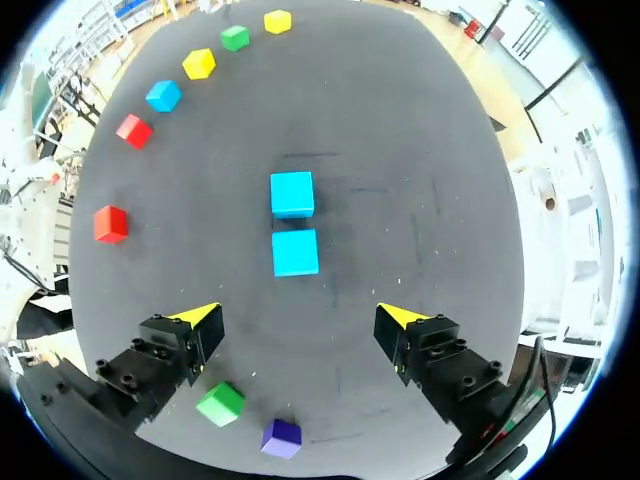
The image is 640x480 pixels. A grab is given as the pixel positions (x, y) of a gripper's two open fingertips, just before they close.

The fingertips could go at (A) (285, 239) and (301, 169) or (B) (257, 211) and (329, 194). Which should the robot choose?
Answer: B

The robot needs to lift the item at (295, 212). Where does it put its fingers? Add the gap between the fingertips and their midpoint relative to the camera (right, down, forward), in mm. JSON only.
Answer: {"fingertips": [[261, 202], [324, 199]], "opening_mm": 52, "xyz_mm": [-12, -27, 172]}

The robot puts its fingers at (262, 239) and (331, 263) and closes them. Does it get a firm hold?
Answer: Yes

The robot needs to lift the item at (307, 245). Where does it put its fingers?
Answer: [[262, 254], [328, 252]]

